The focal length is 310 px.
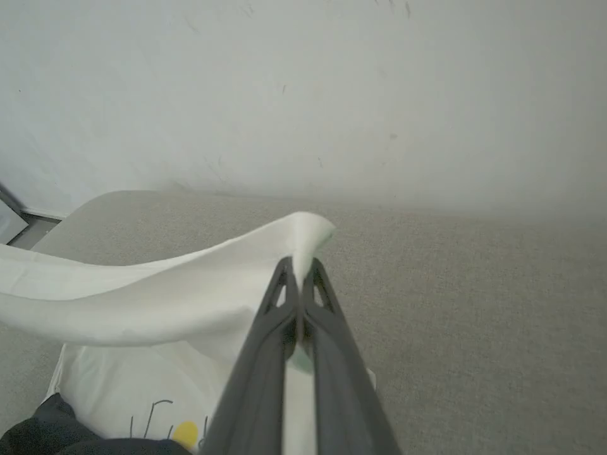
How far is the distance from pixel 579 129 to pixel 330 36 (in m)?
0.299

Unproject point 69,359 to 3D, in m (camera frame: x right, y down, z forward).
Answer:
(-0.254, 0.144, 0.331)

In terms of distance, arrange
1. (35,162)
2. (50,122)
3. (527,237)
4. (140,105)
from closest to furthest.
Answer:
(527,237) → (140,105) → (50,122) → (35,162)

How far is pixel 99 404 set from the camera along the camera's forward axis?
0.941 ft

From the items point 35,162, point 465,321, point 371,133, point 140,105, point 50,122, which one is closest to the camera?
point 465,321

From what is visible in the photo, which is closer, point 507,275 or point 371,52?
point 507,275

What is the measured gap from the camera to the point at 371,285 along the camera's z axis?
316 millimetres

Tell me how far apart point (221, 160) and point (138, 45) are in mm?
229

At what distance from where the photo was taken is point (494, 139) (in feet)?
1.250

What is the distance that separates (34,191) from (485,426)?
5.283 feet

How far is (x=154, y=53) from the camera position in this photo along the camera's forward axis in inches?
19.09

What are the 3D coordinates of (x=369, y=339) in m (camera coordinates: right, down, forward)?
(0.057, 0.098, 0.273)

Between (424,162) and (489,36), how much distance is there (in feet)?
0.553

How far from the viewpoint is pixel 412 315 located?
283 mm

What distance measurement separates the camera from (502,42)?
307mm

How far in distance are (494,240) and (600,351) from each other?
135 mm

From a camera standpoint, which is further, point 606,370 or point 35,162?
point 35,162

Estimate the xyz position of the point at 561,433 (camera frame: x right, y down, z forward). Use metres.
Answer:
(0.170, 0.135, 0.198)

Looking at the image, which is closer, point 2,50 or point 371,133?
point 371,133

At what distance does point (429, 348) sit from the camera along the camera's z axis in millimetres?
258

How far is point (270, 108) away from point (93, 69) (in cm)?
37.0

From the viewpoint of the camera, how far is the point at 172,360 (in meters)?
0.298

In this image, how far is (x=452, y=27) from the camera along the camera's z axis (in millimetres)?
315
